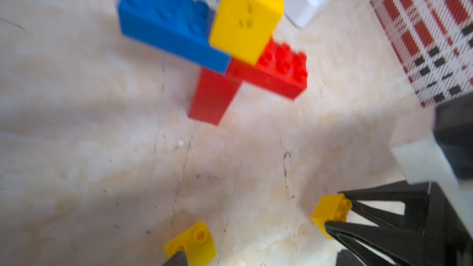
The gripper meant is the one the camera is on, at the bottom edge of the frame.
For the fingertips to be even with the held brick at (329, 212), the arm must advance 82 mm.
The left-right offset of the held brick at (329, 212) with respect to the end effector is 69 mm right.
